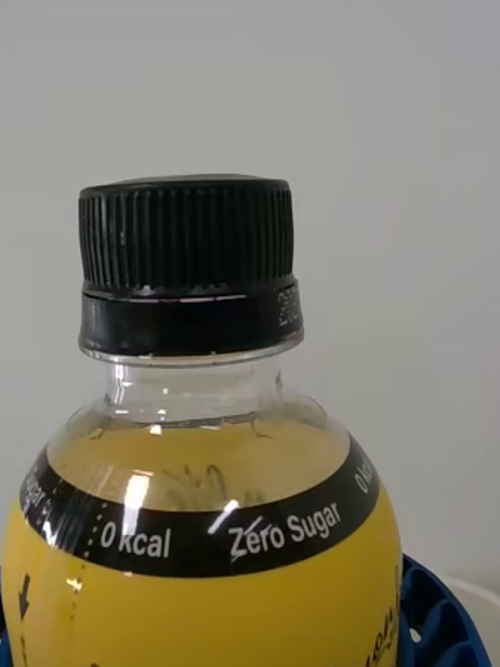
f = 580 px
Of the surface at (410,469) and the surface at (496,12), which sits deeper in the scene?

the surface at (410,469)

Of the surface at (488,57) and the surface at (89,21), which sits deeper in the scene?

the surface at (89,21)

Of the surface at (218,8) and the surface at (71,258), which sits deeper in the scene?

the surface at (71,258)

